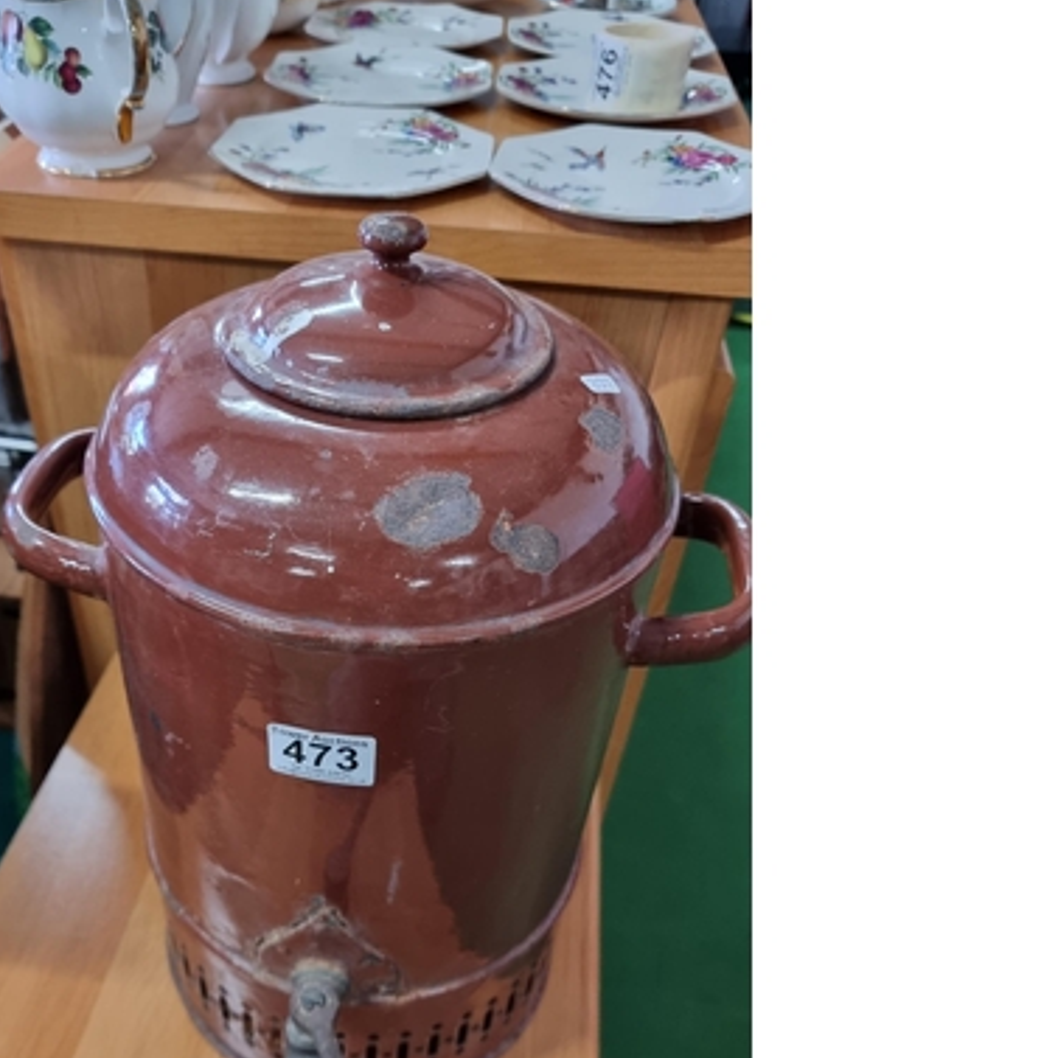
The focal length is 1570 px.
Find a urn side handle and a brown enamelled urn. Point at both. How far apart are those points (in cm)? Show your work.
Urn side handle: pixel (702, 624), depth ≈ 74.1 cm
Brown enamelled urn: pixel (377, 652), depth ≈ 65.0 cm
Offset across the image ≈ 15.5 cm
Depth offset = 74.1 - 65.0 = 9.1 cm
Total distance = √(offset across the image² + depth offset²) = √(15.5² + 9.1²) = 18.0 cm
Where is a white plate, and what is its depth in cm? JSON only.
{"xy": [355, 152], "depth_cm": 101.9}
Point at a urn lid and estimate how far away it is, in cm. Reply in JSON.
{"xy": [388, 332], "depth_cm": 68.0}
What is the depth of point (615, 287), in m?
0.96
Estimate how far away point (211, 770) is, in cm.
74.4
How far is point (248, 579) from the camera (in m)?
0.65
